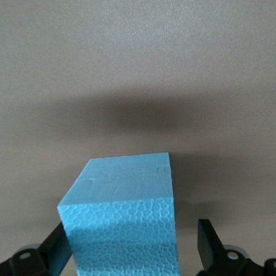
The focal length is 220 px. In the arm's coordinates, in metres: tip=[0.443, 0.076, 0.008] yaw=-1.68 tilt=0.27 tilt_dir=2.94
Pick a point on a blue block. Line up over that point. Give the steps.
Blue block: at (122, 222)
Where the gripper would land: (138, 213)
Error right in the picture ≈ -0.002 m
Error up in the picture ≈ 0.040 m (as if seen from straight overhead; perspective puts the point's pixel below the landing spot)
Picture right, in the arm's axes = (cos(yaw), sin(yaw)) = (cos(-1.68), sin(-1.68)) = (-0.109, -0.994)
Picture up, in the arm's axes = (-sin(yaw), cos(yaw)) = (0.994, -0.109)
Move = error right · picture right + error up · picture up = -0.002 · (-0.109, -0.994) + 0.040 · (0.994, -0.109) = (0.040, -0.002) m
New position = tip + move = (0.443, 0.076) + (0.040, -0.002) = (0.483, 0.074) m
Distance to move = √(0.040² + (-0.002)²) = 0.040 m
Lined up to begin with (within 0.02 m)? 0.040 ≥ 0.02, so no
